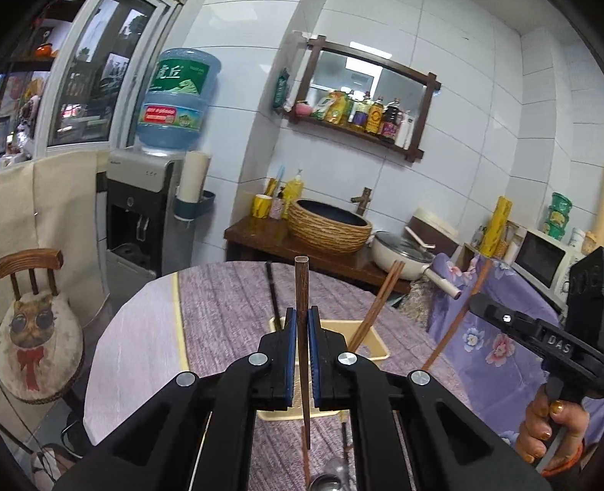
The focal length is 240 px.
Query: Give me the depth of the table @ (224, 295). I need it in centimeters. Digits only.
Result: 51.0
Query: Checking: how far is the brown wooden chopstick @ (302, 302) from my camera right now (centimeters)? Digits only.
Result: 11.5
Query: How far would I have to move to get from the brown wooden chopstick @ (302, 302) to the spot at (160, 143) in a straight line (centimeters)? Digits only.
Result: 84.0
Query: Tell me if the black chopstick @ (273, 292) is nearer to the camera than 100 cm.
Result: yep
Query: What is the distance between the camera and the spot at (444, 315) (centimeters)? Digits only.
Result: 78.9
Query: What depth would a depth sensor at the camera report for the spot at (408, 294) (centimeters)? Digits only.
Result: 88.6
